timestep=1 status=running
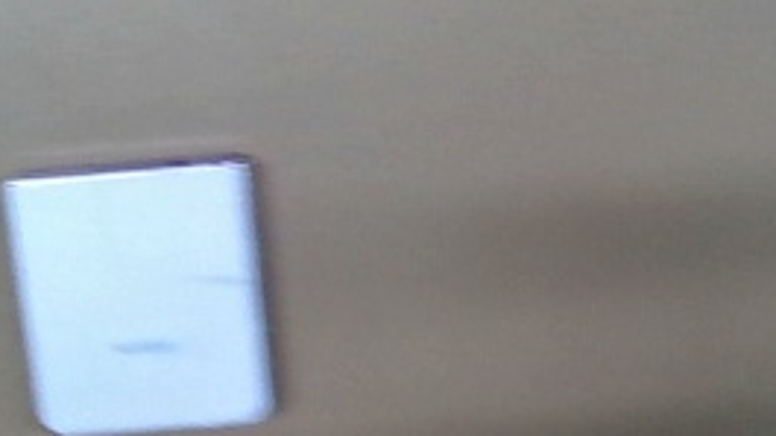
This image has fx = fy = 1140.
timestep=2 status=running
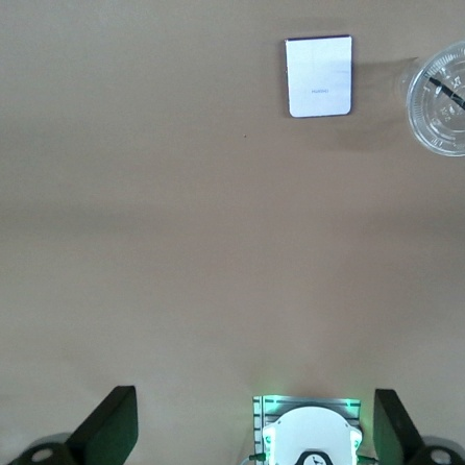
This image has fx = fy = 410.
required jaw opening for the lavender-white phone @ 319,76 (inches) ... 3.1
